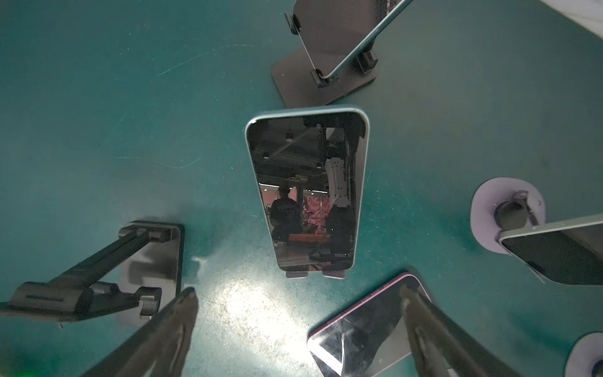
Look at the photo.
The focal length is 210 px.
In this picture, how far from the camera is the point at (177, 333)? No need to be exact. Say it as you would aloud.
eight centimetres

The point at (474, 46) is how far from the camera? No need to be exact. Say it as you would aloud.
twenty-six centimetres

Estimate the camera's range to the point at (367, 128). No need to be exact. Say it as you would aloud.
twelve centimetres

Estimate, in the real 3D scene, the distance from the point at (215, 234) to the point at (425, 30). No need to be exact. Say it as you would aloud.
thirty-five centimetres

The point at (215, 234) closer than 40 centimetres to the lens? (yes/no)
yes

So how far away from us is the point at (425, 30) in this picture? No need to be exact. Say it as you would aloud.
twenty-six centimetres

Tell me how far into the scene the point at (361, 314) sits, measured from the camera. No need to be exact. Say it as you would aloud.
twenty-four centimetres

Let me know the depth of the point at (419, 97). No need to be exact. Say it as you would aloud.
twenty-six centimetres

